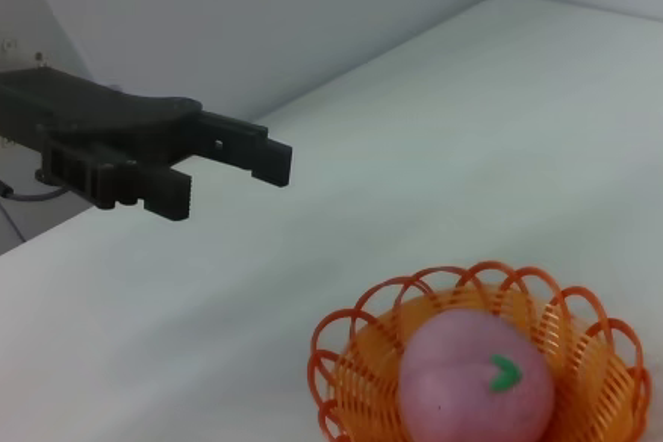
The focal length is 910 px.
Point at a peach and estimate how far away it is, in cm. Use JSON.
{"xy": [474, 391], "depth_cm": 37.4}
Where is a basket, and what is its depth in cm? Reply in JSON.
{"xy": [589, 413], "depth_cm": 38.6}
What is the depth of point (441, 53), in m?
0.86
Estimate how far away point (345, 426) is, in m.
0.41
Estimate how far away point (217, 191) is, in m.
0.77
